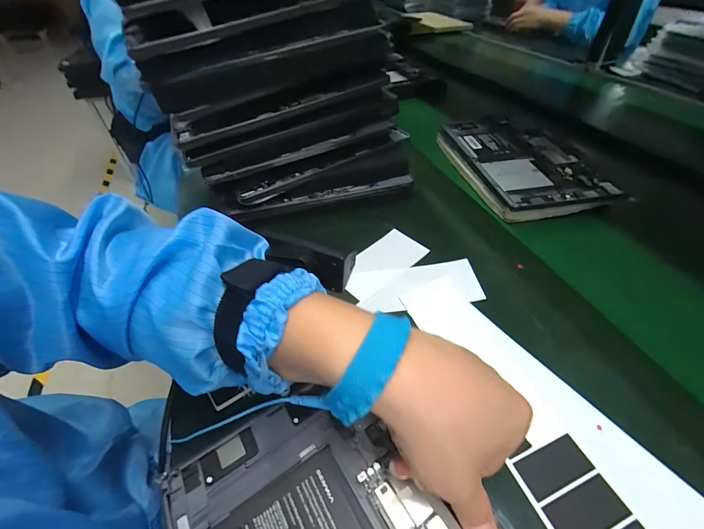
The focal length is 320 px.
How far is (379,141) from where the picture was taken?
44.1 centimetres

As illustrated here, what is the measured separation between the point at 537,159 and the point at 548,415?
380mm

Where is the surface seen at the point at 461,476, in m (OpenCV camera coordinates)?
(0.052, 0.101, 0.154)

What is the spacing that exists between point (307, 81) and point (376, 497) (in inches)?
15.06

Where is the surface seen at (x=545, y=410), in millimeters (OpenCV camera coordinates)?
(149, 112, 249)

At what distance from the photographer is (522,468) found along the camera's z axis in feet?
0.74

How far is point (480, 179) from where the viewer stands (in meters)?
0.47

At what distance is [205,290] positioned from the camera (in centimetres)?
17.2

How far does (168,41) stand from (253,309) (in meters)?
0.27

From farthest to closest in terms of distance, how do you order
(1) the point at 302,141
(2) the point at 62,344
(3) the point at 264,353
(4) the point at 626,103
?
1. (4) the point at 626,103
2. (1) the point at 302,141
3. (2) the point at 62,344
4. (3) the point at 264,353

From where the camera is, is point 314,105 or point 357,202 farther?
point 357,202

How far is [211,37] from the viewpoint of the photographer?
0.30 meters

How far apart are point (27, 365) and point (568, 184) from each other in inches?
22.81

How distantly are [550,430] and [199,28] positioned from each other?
44.2 cm

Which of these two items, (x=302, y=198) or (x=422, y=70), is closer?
(x=302, y=198)

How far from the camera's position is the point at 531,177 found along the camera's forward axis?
1.472ft

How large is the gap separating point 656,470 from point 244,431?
283 millimetres

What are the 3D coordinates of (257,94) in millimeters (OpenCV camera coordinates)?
(-101, -180, 342)

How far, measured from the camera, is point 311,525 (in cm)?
19.4

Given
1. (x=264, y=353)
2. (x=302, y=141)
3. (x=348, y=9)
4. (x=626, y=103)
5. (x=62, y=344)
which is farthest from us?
(x=626, y=103)

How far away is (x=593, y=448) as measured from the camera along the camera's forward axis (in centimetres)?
23.1

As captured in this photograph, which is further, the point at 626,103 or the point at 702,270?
the point at 626,103

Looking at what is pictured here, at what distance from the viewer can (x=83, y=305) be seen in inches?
7.85
